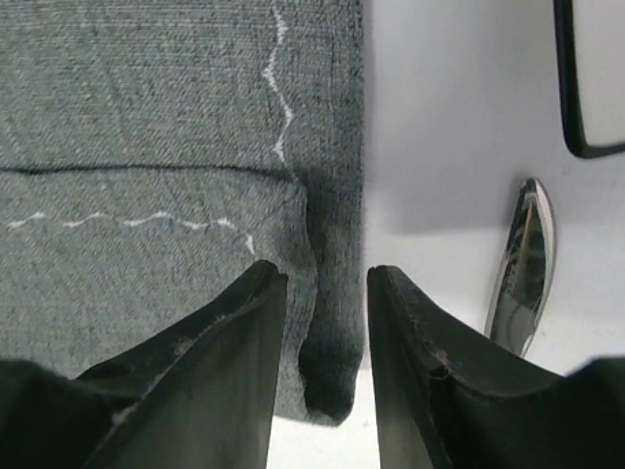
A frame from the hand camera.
**Question:** From this vantage point, how far off is the surface at [88, 156]? In metres, please. Format: JSON
**Answer:** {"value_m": 0.160}

**Question:** How far away from the viewer does the surface at [278, 168] sit? In metres, please. Format: JSON
**Answer:** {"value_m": 0.150}

**Question:** Let me know the depth of the surface at [469, 345]. In metres, please. Format: JSON
**Answer:** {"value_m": 0.085}

**Question:** Estimate the camera's range to the surface at [10, 237]. In metres, please. Format: JSON
**Answer:** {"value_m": 0.186}

**Question:** What's the range from the camera to the surface at [317, 346]? In metres, please. Format: JSON
**Answer:** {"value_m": 0.189}

**Question:** Which of the surface at [33, 234] and the surface at [252, 373] is the camera farther from? Format: JSON
**Answer:** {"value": "surface at [33, 234]"}

**Question:** Please determine how far apart the surface at [317, 346] and the surface at [252, 373] are. In metres, please. Format: JSON
**Answer:** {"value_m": 0.094}

**Question:** Q: distance between the surface at [88, 156] and the surface at [10, 237]? In metres, please. Format: JSON
**Answer:** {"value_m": 0.051}

